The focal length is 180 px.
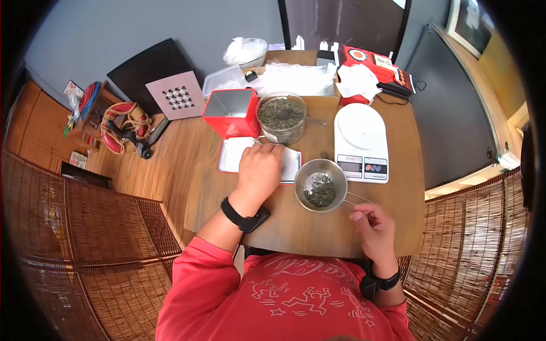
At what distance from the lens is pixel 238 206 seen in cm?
32.3

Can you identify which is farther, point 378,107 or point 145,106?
point 145,106

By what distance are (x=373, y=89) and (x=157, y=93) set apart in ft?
4.909

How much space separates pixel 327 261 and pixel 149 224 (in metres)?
1.139

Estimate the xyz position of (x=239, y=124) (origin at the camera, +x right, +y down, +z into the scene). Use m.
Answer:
(-0.073, -0.110, 0.426)

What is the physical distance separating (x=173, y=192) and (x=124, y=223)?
1.872 feet

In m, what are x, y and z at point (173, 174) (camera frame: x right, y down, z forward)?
(-0.818, 0.055, 1.356)

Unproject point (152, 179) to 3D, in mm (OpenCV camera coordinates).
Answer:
(-1064, 107, 1351)

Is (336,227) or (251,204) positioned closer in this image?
(251,204)

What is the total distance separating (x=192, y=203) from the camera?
46.4 centimetres

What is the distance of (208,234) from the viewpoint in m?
0.319

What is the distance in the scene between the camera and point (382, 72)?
1.238 ft

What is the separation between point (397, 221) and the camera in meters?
0.341

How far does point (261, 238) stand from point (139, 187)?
1560 mm

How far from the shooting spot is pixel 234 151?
45.8 cm

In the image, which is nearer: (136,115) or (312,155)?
(312,155)

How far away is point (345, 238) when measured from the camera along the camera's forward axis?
1.230 ft

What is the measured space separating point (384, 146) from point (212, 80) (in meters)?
0.568

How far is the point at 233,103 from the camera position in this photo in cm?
49.5

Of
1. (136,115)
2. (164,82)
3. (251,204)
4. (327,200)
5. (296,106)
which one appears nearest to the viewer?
(251,204)

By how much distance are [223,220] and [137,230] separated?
0.931 m

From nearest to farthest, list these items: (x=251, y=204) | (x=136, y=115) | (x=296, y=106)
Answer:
(x=251, y=204) < (x=296, y=106) < (x=136, y=115)

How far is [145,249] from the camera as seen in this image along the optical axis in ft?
2.532
